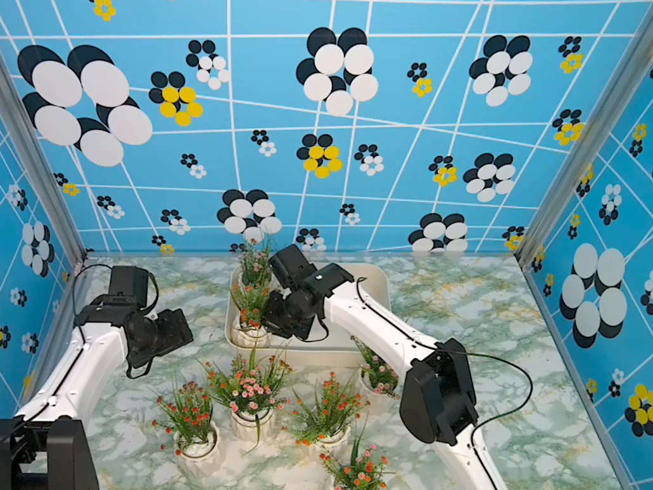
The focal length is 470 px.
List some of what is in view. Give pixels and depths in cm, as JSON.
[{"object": "potted plant front", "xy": [358, 483], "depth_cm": 70.7}, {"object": "potted plant pink centre", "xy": [249, 389], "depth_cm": 80.8}, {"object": "potted plant orange centre", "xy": [326, 421], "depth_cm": 82.0}]
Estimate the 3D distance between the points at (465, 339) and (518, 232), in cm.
36.4
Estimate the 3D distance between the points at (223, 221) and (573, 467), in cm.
91.8
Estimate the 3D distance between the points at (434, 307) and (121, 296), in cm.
74.2
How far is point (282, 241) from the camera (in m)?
1.217
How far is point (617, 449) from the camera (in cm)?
93.9
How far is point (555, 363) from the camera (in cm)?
103.0
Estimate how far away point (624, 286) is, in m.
0.924
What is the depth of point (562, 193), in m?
1.077
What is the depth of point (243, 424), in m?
0.859
